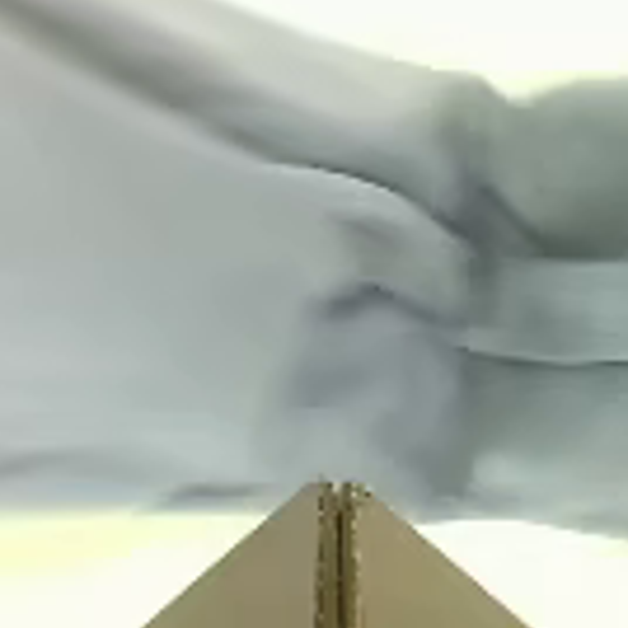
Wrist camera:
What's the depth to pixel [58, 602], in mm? 349
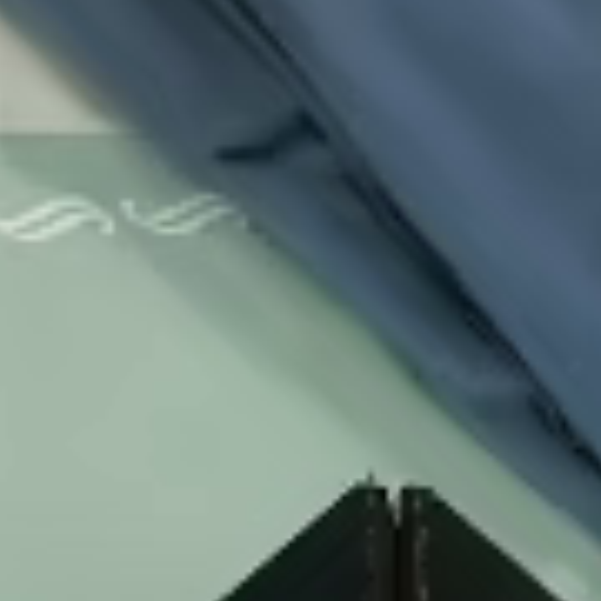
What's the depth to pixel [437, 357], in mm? 400
